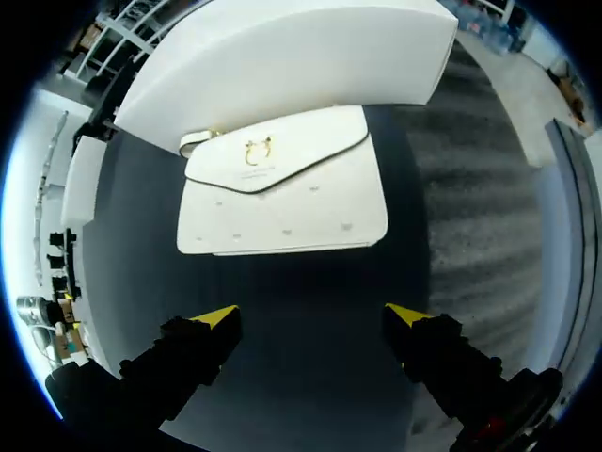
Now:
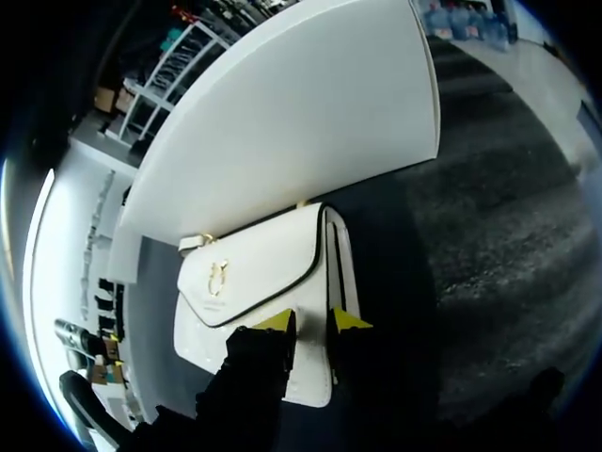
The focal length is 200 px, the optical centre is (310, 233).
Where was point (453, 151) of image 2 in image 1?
[437, 105]
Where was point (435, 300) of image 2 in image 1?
[423, 189]
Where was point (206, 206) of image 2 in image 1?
[228, 101]
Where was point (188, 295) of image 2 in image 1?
[210, 176]
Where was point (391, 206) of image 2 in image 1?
[391, 125]
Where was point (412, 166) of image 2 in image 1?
[407, 104]
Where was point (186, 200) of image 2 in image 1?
[213, 90]
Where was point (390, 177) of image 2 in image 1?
[391, 107]
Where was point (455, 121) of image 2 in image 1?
[441, 87]
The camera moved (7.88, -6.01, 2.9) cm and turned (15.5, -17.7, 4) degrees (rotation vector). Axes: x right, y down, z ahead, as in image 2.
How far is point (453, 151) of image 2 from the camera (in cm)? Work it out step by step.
In image 1: (437, 105)
Lens distortion: too large to triangulate
Depth by eye ≈ 13.5 cm
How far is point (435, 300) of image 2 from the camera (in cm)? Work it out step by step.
In image 1: (423, 189)
Lens distortion: too large to triangulate
Depth by eye ≈ 11.7 cm
